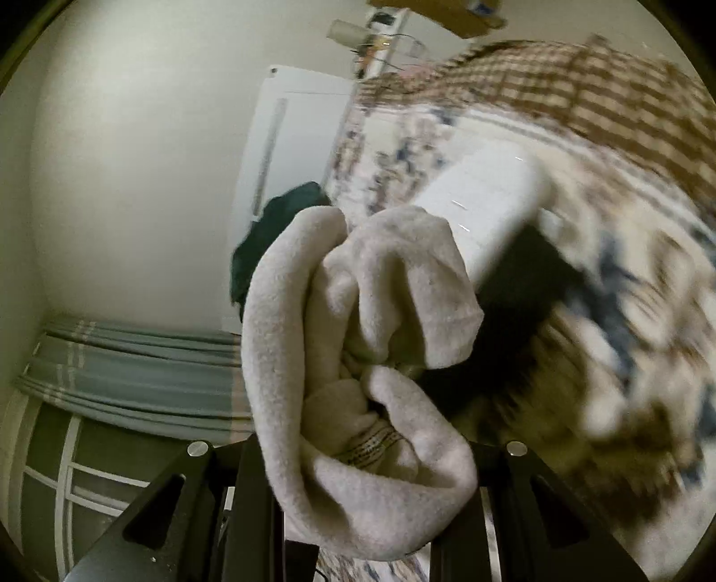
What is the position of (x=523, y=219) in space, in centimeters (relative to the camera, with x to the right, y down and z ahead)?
(16.7, -8.6, 22.8)

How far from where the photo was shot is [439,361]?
9.5cm

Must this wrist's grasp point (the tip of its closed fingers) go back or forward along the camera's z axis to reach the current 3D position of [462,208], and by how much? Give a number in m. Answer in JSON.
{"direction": "forward", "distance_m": 0.133}

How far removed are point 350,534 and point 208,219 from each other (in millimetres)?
1857

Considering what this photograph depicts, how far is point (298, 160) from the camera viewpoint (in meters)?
1.422

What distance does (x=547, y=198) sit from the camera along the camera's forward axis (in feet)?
0.748

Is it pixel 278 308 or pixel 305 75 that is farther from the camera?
pixel 305 75

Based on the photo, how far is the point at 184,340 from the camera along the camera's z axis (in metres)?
2.026

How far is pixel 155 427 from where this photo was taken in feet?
4.597

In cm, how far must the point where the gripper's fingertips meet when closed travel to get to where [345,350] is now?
4.3

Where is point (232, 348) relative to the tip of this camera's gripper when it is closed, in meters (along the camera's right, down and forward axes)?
(-1.038, 0.321, 2.012)

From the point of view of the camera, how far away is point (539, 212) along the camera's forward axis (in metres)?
0.232

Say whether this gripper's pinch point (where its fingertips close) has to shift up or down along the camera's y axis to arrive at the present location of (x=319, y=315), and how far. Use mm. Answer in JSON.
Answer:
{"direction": "up", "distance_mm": 34}

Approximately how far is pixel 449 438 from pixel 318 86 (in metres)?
1.625

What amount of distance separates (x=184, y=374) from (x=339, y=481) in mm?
2259

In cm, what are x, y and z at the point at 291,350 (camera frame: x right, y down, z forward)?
(-1.8, 1.2, 7.3)

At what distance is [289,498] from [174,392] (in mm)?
2175

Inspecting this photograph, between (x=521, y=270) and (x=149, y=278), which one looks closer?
(x=521, y=270)

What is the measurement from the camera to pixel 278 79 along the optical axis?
1.047 m

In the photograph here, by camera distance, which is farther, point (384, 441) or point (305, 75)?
point (305, 75)

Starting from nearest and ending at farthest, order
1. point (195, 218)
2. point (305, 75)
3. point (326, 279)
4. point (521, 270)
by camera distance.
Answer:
1. point (326, 279)
2. point (521, 270)
3. point (305, 75)
4. point (195, 218)

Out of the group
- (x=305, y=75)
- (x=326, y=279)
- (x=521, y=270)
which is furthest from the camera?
(x=305, y=75)

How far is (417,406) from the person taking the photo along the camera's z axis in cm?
8.1

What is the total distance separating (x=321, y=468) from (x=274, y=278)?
54mm

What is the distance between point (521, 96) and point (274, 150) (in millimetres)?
1388

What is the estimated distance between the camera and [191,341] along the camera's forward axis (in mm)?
2049

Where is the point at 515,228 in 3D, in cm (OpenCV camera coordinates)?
(15.4, -7.5, 22.7)
